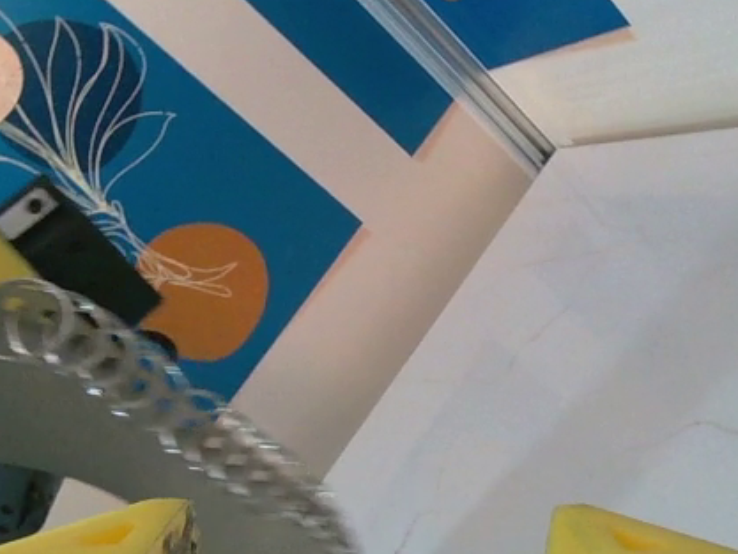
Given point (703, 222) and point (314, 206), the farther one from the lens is point (314, 206).
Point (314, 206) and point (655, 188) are 388 mm apart.
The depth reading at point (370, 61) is 868 mm.
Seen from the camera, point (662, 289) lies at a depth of 597 mm.
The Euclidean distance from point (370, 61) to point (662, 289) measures 462 mm.
